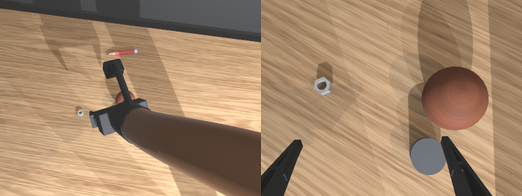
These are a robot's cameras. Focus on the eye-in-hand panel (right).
Q: Forward gap along the tool axis between gripper tips and the nut near (318, 84)?
A: That'd be 10.0 centimeters.
Q: Forward gap along the tool axis between gripper tips and the ball near (455, 98)?
A: That'd be 3.8 centimeters.
Q: Forward gap along the tool axis between gripper tips and the cylinder near (427, 156)?
A: That'd be 3.0 centimeters.
Q: Before grasping the cylinder near (427, 156), should you move the gripper right?
A: Yes.
Q: The ball near (455, 98) sideways from the fingers: how far?
A: About 6.1 centimeters to the right, I think.
Q: Looking at the image, how far left or right of the fingertips is the nut near (318, 84)?
A: Roughly 6.3 centimeters to the left for the nut near (318, 84).
